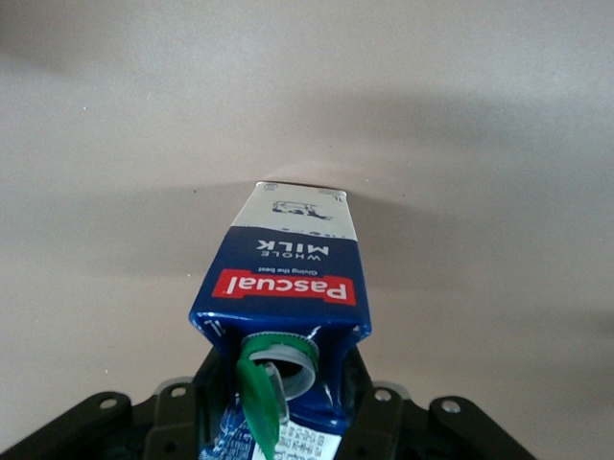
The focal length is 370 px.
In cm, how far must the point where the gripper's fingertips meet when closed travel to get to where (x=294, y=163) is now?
18.7

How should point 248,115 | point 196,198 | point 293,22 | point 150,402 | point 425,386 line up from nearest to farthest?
point 150,402, point 293,22, point 248,115, point 196,198, point 425,386

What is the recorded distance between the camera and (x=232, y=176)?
31.1 cm

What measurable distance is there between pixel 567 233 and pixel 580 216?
0.71 inches

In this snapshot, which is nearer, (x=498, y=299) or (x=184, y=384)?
(x=184, y=384)

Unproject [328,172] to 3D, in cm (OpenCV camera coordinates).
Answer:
(1.5, -5.2, 31.0)

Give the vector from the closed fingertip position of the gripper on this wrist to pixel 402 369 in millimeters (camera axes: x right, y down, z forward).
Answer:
(107, 80, 224)

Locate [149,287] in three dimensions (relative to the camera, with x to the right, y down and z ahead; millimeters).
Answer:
(-152, 50, 350)

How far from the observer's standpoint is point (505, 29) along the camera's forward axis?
0.889 feet

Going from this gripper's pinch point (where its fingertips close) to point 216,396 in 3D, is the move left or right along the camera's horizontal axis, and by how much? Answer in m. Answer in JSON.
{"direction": "left", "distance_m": 0.023}

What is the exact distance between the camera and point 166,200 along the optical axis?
1.046 feet

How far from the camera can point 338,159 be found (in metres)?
0.31

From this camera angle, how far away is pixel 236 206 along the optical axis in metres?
0.32

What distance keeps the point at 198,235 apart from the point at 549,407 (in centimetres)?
41.9

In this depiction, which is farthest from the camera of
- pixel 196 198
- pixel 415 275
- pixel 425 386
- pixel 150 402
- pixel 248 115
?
pixel 425 386

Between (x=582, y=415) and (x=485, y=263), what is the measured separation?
23.6cm

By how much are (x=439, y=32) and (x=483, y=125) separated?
3.11 inches

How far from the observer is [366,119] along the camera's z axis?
29.4 centimetres

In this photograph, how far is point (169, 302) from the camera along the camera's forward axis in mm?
357

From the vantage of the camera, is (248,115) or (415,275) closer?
(248,115)

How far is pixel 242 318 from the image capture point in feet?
0.42

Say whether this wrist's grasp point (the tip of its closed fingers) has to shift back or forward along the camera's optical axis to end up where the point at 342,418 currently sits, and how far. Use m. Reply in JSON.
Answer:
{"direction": "back", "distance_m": 0.019}

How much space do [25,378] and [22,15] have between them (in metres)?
0.35

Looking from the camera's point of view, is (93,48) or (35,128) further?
(35,128)

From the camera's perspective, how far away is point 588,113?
0.29 meters

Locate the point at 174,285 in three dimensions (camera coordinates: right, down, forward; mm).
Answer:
(-128, 48, 350)

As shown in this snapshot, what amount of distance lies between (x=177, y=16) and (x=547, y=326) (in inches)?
16.89
